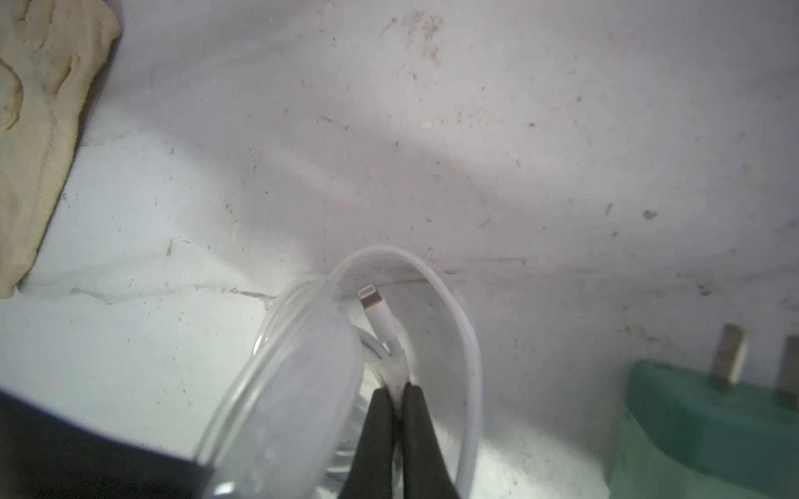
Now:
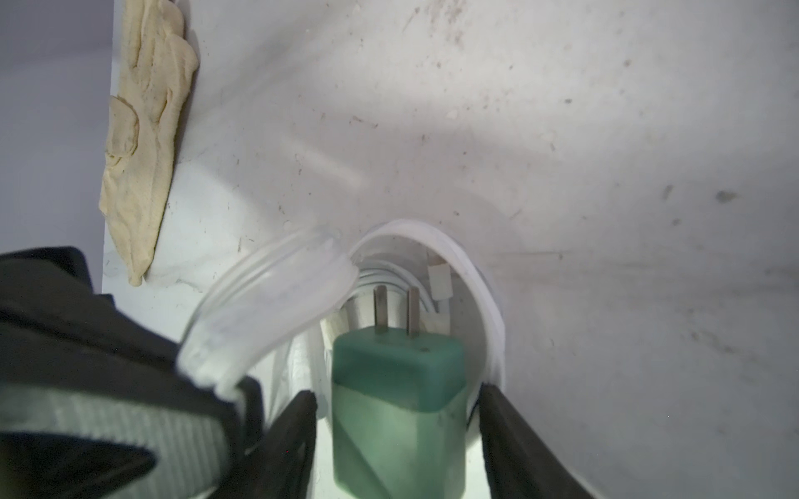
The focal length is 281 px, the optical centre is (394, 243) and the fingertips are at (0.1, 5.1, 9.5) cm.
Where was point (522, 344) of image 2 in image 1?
[489, 344]
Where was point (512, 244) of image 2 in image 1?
[482, 251]
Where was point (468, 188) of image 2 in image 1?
[441, 196]
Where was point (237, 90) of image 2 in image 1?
[176, 70]
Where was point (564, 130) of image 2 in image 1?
[527, 150]
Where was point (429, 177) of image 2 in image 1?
[402, 183]
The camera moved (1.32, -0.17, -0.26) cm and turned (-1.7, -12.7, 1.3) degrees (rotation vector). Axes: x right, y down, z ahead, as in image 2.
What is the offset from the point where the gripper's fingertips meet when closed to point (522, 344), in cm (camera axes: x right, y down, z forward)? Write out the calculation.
Same point in image 1: (489, 344)
Lens distortion: small
With the camera's turn undone = (489, 344) rotated by (1.7, 12.7, -1.3) degrees = (566, 342)
Disparity in x = 566 - 522 = 44 px
Pixels from centre = 566 - 394 = 172 px
Depth = (focal length · move right - pixels from centre · move ahead) / disparity = (281 · 1.32 - 172 · (-0.26)) / 44 = (370.92 - (-44.72)) / 44 = 415.64 / 44 = 9.4 cm
Right of the camera ≈ 4.3 cm
Down from the camera ≈ 3.2 cm
From the fingertips = (right, down, depth) - fingertips = (4.3, 3.2, 9.4) - (0.1, 5.1, 9.5) = (4.2, -1.9, -0.1) cm
Between the fingers? maybe
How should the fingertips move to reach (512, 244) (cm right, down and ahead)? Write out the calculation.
Same point in image 1: (482, 251)
Lens distortion: small
With the camera's turn undone = (482, 251) rotated by (1.7, 12.7, -1.3) degrees = (557, 240)
Disparity in x = 557 - 512 = 45 px
Pixels from centre = 557 - 394 = 163 px
Depth = (focal length · move right - pixels from centre · move ahead) / disparity = (281 · 1.32 - 163 · (-0.26)) / 45 = (370.92 - (-42.38)) / 45 = 413.3 / 45 = 9.2 cm
Right of the camera = (x - centre x) · depth / focal length = (512 - 394) · 9.2 / 281 = 3.9 cm
Down from the camera = (y - centre y) · depth / focal length = (244 - 243) · 9.2 / 281 = 0.0 cm
From the fingertips = (right, down, depth) - fingertips = (3.9, 0.0, 9.2) - (0.1, 5.1, 9.5) = (3.8, -5.1, -0.3) cm
Between the fingers? no
